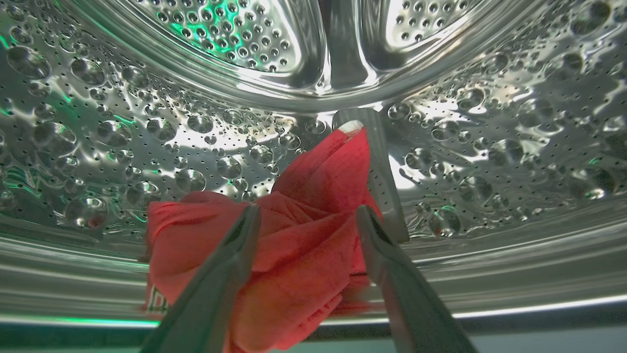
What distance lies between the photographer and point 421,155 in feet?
0.90

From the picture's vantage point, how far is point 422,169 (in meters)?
0.27

